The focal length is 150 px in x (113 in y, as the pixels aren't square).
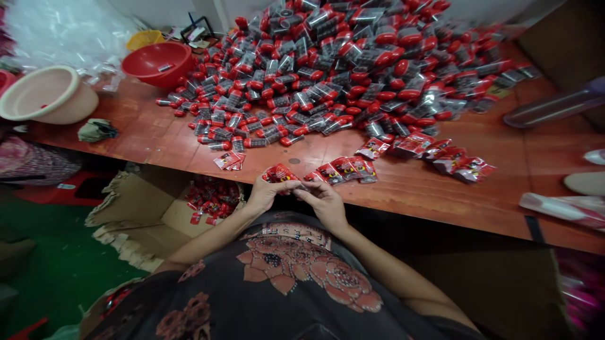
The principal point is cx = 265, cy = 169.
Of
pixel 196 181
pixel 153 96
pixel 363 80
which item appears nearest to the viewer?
pixel 363 80

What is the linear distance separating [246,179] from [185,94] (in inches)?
19.15

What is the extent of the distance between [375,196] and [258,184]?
0.992 feet

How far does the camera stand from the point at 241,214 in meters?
0.288

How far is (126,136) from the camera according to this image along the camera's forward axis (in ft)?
1.871

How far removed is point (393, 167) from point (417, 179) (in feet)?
0.216

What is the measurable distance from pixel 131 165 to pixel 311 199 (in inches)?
30.97

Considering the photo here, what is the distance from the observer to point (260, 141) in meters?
0.455

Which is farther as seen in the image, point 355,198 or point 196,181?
point 196,181

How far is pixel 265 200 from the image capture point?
28.7cm

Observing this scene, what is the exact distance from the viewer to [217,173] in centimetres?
45.7

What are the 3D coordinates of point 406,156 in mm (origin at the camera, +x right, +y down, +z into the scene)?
(372, -47, 389)

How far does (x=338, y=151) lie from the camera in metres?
0.422

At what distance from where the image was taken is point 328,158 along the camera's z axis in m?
0.418

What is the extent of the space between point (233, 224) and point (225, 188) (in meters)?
0.485

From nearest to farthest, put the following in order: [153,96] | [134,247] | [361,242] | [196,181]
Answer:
[361,242] < [134,247] < [153,96] < [196,181]

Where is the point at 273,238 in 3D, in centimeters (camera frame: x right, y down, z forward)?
(1.5, 15.6, 25.5)

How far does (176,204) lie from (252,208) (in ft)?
2.458

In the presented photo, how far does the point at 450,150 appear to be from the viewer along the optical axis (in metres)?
0.361

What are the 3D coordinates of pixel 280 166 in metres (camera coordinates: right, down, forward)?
(0.031, -0.010, 0.287)

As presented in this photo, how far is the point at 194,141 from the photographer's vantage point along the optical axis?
0.510 meters

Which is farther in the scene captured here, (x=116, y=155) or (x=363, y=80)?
(x=116, y=155)
